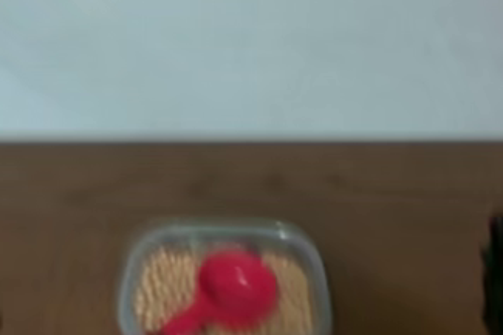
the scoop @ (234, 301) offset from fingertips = Right by 0.3 inches, down by 9.1 inches, forward by 8.4 inches
